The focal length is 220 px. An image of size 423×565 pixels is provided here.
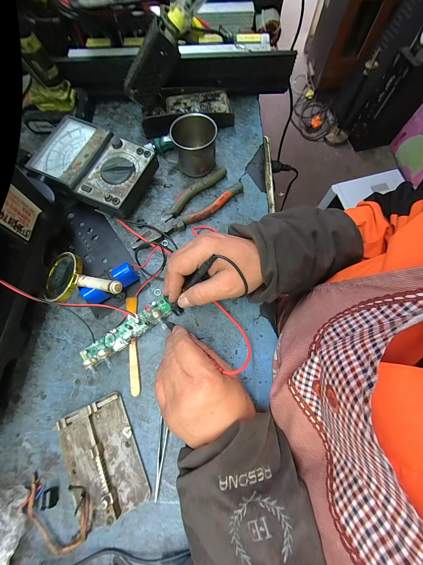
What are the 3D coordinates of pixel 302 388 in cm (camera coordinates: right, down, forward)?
(7.8, 9.0, 19.1)

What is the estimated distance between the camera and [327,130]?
1.461 metres

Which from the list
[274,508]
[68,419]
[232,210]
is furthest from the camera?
[232,210]

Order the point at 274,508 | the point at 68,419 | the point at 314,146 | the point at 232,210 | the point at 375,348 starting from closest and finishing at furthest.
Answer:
the point at 375,348, the point at 274,508, the point at 68,419, the point at 232,210, the point at 314,146

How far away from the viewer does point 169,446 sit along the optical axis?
0.869 ft

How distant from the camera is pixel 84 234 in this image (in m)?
0.345

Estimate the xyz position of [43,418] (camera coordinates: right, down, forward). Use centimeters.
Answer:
(-20.8, 16.7, 27.6)

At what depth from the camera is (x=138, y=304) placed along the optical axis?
0.314m

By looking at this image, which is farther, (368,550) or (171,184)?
(171,184)

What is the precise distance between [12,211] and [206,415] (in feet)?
0.968

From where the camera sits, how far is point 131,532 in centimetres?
24.3

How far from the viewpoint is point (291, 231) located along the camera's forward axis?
0.853ft

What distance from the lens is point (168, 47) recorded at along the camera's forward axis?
0.310m

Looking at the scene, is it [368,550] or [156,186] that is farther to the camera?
[156,186]

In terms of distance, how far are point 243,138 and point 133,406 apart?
0.457 meters

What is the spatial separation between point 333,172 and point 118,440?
5.655 feet

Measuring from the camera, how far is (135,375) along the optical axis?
0.285 m

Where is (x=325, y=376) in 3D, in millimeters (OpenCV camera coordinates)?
(80, 66, 158)

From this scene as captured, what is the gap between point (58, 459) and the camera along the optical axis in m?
0.264

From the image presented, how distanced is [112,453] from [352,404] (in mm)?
270

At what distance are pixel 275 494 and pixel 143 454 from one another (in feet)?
0.521

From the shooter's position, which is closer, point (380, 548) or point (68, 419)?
point (380, 548)

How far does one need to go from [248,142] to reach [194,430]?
0.438m
